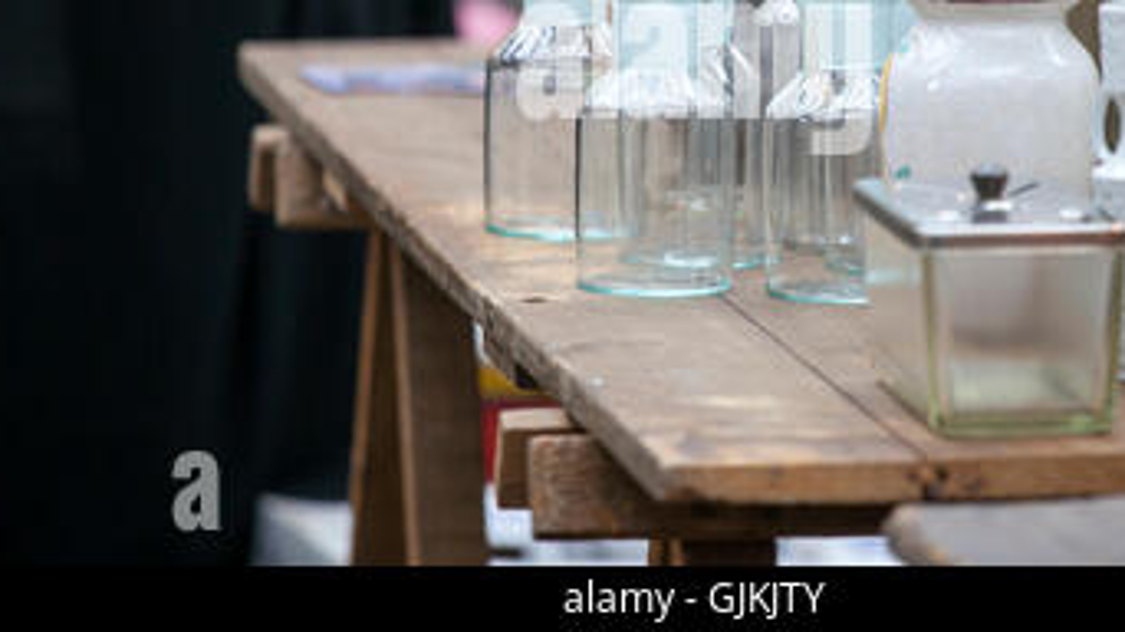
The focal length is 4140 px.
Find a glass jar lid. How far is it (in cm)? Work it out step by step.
Position in the image: (985, 212)
Edges: (856, 199), (1123, 225)
Size in the image = √((1123 - 856)² + (225 - 199)²) = 268 px
Actual size ≈ 12.3 cm
Depth = focal length · actual size / size in the image = 4140 · 12.3 / 268 = 190.0 cm
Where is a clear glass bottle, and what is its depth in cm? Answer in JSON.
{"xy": [827, 123], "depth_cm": 216.5}
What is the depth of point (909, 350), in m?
1.920
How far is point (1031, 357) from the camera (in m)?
1.893
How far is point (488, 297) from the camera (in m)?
2.153
